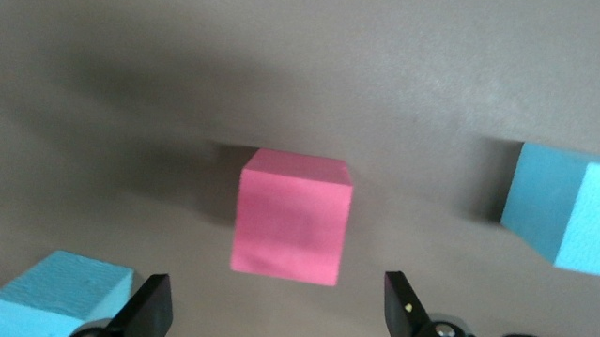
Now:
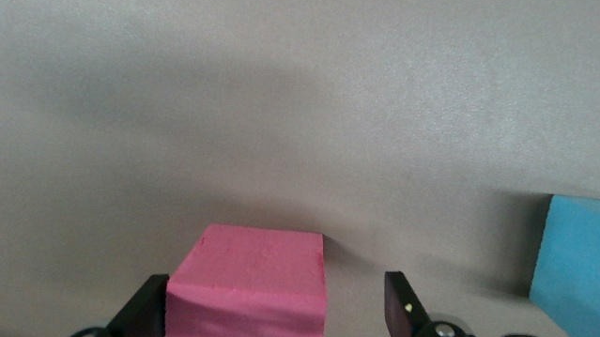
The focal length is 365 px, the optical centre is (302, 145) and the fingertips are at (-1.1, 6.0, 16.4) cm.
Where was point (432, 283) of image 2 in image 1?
[425, 206]
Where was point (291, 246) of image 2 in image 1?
[322, 164]
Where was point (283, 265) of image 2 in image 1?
[318, 171]
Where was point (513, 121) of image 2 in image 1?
[497, 83]
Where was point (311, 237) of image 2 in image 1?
[337, 161]
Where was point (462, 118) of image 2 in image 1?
[458, 78]
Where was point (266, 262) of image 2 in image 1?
[308, 169]
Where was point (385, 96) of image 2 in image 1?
[399, 57]
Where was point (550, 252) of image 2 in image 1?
[520, 187]
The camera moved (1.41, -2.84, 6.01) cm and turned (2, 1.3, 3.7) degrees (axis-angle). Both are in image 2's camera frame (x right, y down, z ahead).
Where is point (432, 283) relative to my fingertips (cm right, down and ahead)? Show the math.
Same point in image 1: (425, 206)
Lens distortion: small
With the camera's turn undone = (425, 206) rotated by (-2, -1.3, -3.7) degrees = (421, 211)
Parallax in y = 211 - 283 = -72 px
Pixels from centre = 211 - 145 = 66 px
Depth = (focal length * move down - pixels from centre * move ahead) / parallax = (365 * (-2.84) - 66 * 6.01) / (-72) = (-1036.6 - 396.66) / (-72) = -1433.26 / (-72) = 19.9 cm
Right of the camera = (x - centre x) * depth / focal length = (432 - 302) * 19.9 / 365 = 7.1 cm
Down from the camera = (y - centre y) * depth / focal length = (283 - 145) * 19.9 / 365 = 7.5 cm
From the fingertips = (right, down, depth) - fingertips = (7.1, 7.5, 19.9) - (-1.1, 6.0, 16.4) = (8.2, 1.5, 3.5) cm
Would the fingertips close on that exact spot? no
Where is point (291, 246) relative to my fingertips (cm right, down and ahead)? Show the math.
Same point in image 1: (322, 164)
Lens distortion: small
With the camera's turn undone = (322, 164) rotated by (-2, -1.3, -3.7) degrees = (315, 176)
Parallax in y = 176 - 246 = -70 px
Pixels from centre = 176 - 145 = 31 px
Depth = (focal length * move down - pixels from centre * move ahead) / parallax = (365 * (-2.84) - 31 * 6.01) / (-70) = (-1036.6 - 186.31) / (-70) = -1222.91 / (-70) = 17.5 cm
Right of the camera = (x - centre x) * depth / focal length = (291 - 302) * 17.5 / 365 = -0.5 cm
Down from the camera = (y - centre y) * depth / focal length = (246 - 145) * 17.5 / 365 = 4.8 cm
From the fingertips = (right, down, depth) - fingertips = (-0.5, 4.8, 17.5) - (-1.1, 6.0, 16.4) = (0.6, -1.2, 1.1) cm
Would the fingertips close on that exact spot? maybe
